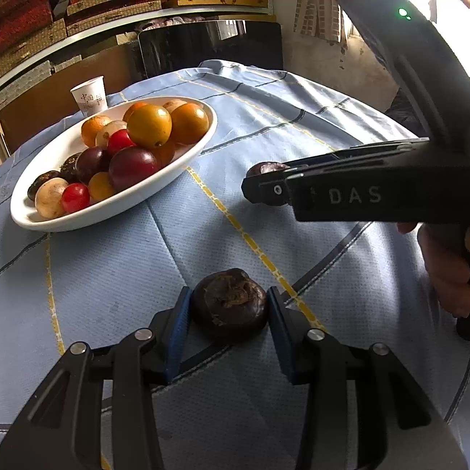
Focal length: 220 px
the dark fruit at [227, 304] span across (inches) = 1.6
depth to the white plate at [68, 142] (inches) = 9.6
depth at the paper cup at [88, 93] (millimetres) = 296
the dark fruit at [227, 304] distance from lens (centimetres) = 10.6
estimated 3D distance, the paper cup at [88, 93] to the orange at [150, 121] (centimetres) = 32.2
